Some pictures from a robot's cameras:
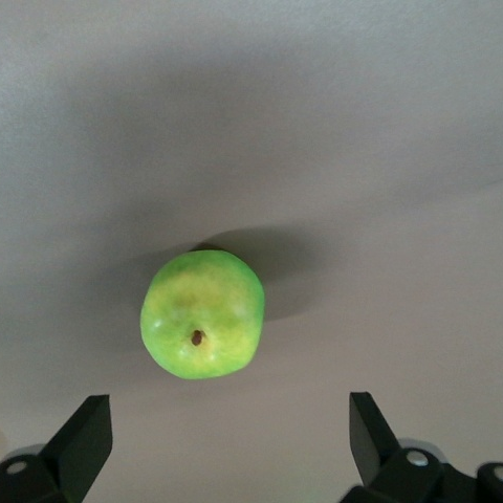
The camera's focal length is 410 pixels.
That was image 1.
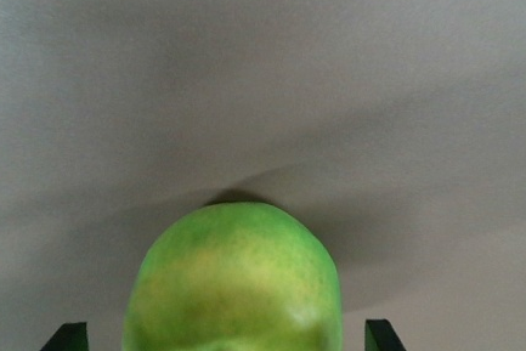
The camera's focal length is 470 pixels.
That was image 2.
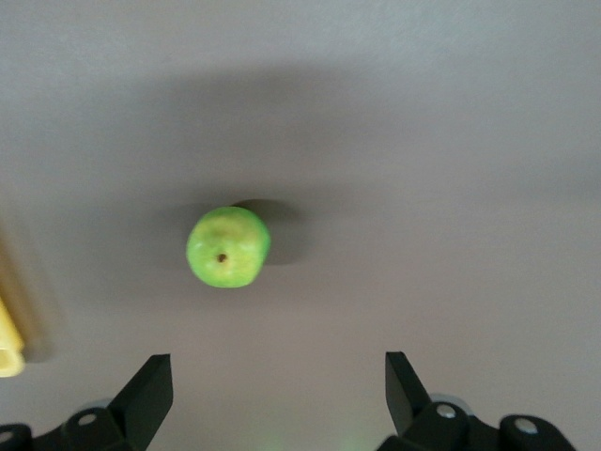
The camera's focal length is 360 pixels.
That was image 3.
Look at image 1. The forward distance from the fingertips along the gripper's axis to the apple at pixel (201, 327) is 0.079 m.
